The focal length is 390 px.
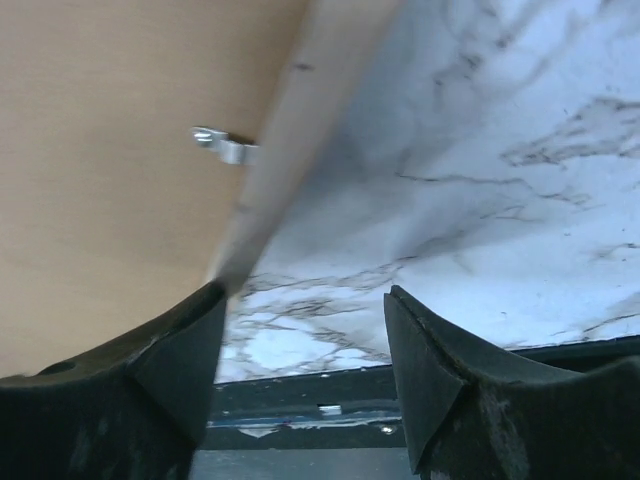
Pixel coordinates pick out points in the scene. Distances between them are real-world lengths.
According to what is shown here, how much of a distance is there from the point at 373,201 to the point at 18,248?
0.555ft

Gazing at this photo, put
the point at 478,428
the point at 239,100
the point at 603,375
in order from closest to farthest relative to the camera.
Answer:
the point at 603,375, the point at 478,428, the point at 239,100

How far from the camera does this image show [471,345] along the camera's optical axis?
86 millimetres

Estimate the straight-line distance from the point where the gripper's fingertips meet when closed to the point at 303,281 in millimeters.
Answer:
26

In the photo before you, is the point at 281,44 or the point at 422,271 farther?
the point at 422,271

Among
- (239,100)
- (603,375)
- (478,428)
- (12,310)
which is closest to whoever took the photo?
(603,375)

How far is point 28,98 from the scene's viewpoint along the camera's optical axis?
12.4cm

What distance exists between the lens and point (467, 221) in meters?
0.14

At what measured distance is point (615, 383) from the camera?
38 mm

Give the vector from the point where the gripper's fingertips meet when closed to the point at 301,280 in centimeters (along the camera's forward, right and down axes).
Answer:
(2.6, -0.4, -0.3)

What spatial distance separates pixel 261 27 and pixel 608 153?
0.340ft

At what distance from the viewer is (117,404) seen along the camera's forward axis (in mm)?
70

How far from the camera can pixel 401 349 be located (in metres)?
0.12

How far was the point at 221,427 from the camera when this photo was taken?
0.34 meters

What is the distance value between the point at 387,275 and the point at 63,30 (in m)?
0.14

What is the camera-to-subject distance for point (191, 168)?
0.447 feet

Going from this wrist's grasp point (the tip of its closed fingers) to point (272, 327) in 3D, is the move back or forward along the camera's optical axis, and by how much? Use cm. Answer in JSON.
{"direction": "forward", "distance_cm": 5.9}

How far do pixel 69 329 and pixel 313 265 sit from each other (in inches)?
6.75

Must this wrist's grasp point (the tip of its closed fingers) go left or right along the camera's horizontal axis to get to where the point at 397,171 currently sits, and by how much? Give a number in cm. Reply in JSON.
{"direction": "right", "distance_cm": 3.0}

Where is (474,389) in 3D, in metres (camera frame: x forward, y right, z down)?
(0.065, 0.025, 0.025)

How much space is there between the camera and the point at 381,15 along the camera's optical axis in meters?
0.09

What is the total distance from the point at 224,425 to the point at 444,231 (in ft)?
0.91

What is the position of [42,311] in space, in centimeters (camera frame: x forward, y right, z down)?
(22.4, -16.3, 4.0)

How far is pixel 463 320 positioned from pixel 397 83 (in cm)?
11.8

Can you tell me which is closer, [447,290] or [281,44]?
[281,44]

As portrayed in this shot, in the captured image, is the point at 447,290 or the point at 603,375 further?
the point at 447,290

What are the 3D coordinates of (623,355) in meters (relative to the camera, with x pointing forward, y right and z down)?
(0.185, 0.143, 0.054)
